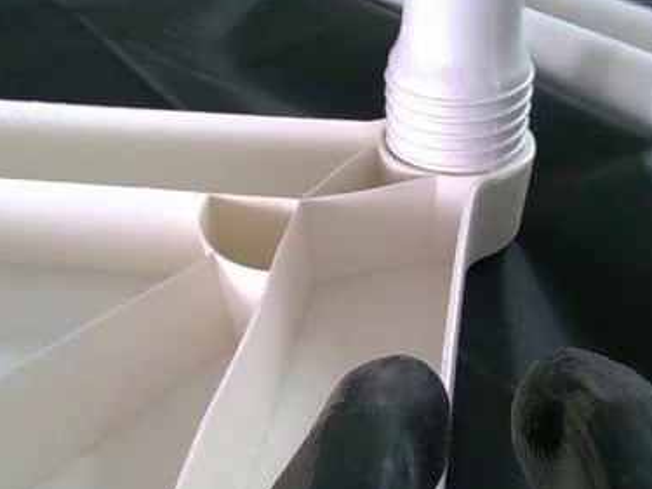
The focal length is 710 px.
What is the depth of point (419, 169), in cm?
23.2
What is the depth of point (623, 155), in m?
0.291
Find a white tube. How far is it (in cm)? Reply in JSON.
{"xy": [458, 72], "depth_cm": 21.5}
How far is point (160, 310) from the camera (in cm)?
19.4
